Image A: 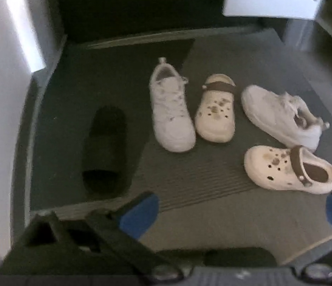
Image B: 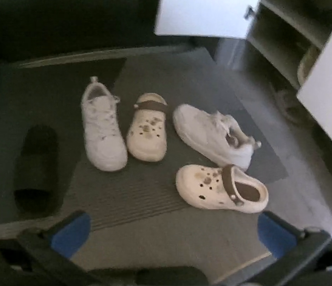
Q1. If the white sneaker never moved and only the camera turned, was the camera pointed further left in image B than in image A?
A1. no

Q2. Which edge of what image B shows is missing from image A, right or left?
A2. right

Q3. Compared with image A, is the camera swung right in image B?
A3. yes

